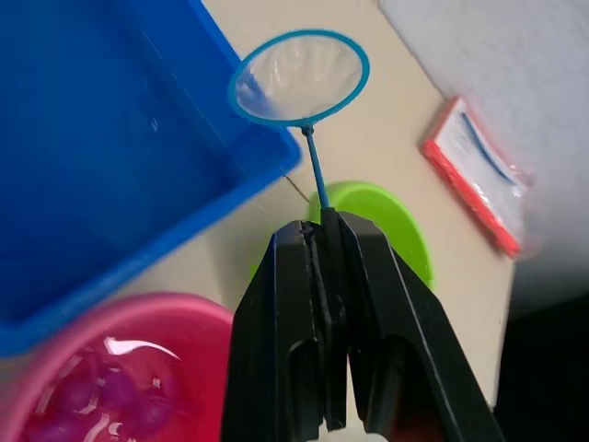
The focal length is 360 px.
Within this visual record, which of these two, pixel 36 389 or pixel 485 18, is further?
pixel 485 18

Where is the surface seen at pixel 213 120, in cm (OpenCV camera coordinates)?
(-6.0, -7.2, 26.6)

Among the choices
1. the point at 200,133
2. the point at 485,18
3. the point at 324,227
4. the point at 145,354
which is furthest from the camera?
the point at 485,18

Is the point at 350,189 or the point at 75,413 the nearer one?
the point at 75,413

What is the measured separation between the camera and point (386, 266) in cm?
6.7

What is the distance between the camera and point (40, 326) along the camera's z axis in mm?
133

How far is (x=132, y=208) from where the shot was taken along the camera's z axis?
225mm

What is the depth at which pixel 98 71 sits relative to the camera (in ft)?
0.791

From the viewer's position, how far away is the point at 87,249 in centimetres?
20.1

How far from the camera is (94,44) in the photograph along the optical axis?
244 millimetres

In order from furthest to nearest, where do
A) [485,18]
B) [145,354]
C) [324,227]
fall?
[485,18]
[145,354]
[324,227]

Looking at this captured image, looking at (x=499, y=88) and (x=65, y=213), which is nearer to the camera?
(x=65, y=213)

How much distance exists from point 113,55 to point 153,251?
6.72 inches

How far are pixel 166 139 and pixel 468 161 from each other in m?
0.436

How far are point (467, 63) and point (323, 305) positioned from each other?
621mm

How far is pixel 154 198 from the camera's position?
0.773 feet

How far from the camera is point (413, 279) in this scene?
0.221ft

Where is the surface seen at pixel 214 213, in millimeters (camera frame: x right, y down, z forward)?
(-41, -2, 185)

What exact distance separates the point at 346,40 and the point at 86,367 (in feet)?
0.686

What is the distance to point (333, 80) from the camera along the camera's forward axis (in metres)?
0.182

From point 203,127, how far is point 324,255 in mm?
222

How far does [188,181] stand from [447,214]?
0.353m

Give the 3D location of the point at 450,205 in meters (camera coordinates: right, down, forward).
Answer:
(0.209, -0.016, 0.483)
